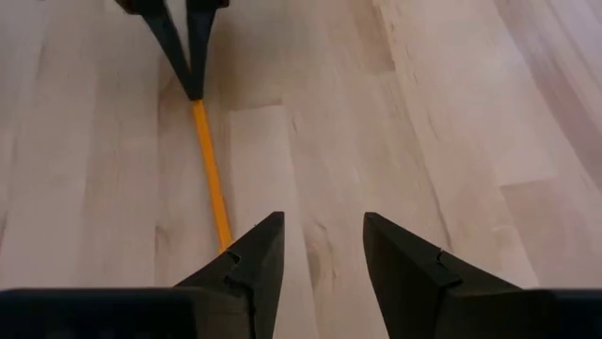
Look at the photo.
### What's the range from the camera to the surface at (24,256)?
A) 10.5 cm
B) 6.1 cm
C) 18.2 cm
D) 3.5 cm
C) 18.2 cm

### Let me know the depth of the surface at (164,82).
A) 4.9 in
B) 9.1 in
B) 9.1 in

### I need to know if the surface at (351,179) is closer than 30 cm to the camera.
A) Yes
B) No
A) Yes

